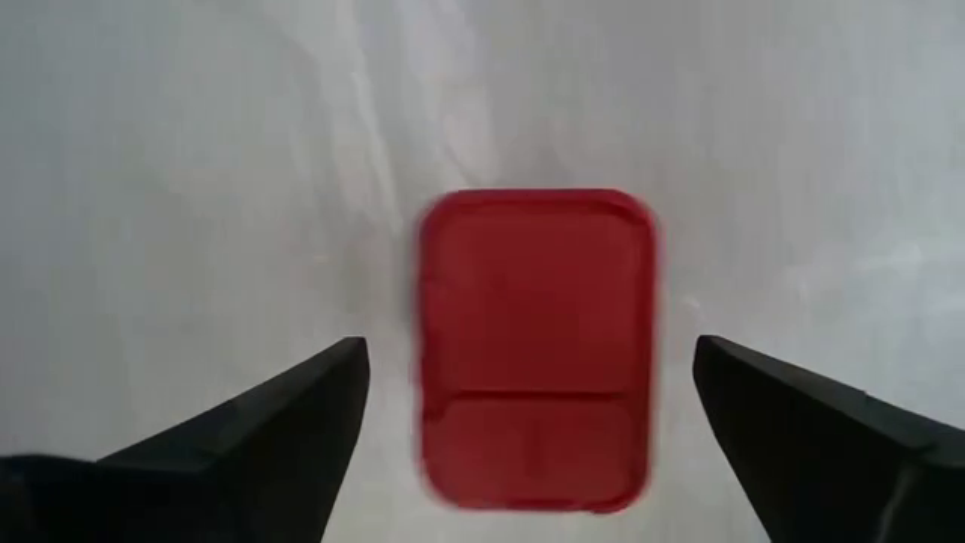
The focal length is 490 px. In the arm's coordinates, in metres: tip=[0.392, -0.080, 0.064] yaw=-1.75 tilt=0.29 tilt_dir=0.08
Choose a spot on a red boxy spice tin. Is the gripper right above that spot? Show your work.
Red boxy spice tin: at (539, 347)
Spot straight below the gripper: (536, 356)
Offset right in the image ≈ 0.000 m
Offset up in the image ≈ 0.003 m
Image right, in the arm's axes = (cos(yaw), sin(yaw)) = (cos(-1.75), sin(-1.75)) = (-0.178, -0.984)
Image up, in the arm's axes = (-sin(yaw), cos(yaw)) = (0.984, -0.178)
Move = offset right × image right + offset up × image up = 0.000 × (-0.178, -0.984) + 0.003 × (0.984, -0.178) = (0.003, -0.001) m
Target = tip + move = (0.392, -0.080) + (0.003, -0.001) = (0.395, -0.081) m
Length of the move = √(0.003² + (-0.001)²) = 0.003 m
Lined up (within 0.02 m)? 0.003 < 0.02, so yes
